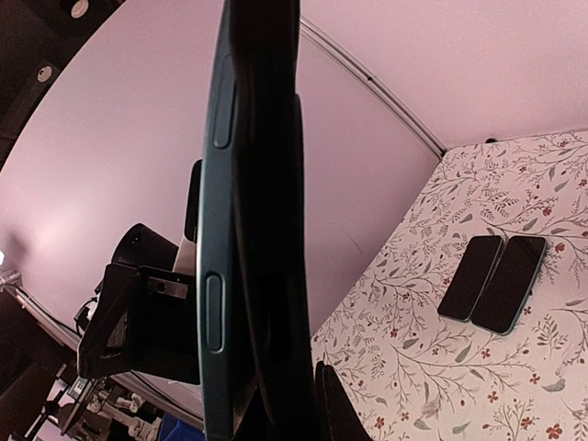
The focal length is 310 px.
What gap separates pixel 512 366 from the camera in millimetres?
276

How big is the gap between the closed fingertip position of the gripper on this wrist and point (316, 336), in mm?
655

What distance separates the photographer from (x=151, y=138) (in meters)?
0.668

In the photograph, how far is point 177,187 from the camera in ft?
2.277

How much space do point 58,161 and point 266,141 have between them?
0.832 meters

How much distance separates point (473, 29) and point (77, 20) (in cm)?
248.9

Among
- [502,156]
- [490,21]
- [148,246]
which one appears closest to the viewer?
[148,246]

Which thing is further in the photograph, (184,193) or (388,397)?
(184,193)

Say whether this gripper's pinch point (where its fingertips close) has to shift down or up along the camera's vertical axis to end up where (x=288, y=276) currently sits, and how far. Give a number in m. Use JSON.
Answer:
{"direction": "up", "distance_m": 0.043}

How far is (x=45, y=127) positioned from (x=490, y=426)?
1.036 metres

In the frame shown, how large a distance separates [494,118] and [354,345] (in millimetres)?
551

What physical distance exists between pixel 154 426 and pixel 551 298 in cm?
152.6

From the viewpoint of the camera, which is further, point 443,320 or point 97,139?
point 97,139

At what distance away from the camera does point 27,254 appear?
620 mm

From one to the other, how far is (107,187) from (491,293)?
79.6cm

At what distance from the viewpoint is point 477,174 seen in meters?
0.571

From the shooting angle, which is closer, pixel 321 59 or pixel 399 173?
pixel 321 59

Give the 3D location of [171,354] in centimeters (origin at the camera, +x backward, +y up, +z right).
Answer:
(-17.2, -8.3, -7.7)

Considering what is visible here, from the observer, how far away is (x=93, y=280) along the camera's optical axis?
2.193 ft

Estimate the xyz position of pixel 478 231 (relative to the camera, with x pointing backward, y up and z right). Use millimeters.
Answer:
(-477, -20, 315)

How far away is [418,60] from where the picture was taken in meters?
0.570

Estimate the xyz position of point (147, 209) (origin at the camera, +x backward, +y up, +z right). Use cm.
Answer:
(-68.4, 2.4, -34.9)

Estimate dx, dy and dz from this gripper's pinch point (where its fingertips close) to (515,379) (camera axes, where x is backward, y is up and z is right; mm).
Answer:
(-167, -129, 247)

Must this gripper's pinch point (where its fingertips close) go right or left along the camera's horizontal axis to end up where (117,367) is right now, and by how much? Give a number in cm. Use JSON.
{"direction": "left", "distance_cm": 10.0}

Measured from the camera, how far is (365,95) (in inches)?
30.05

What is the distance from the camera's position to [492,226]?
45.0 cm

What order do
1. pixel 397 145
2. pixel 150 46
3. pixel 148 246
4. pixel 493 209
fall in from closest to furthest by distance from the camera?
pixel 148 246 → pixel 493 209 → pixel 150 46 → pixel 397 145
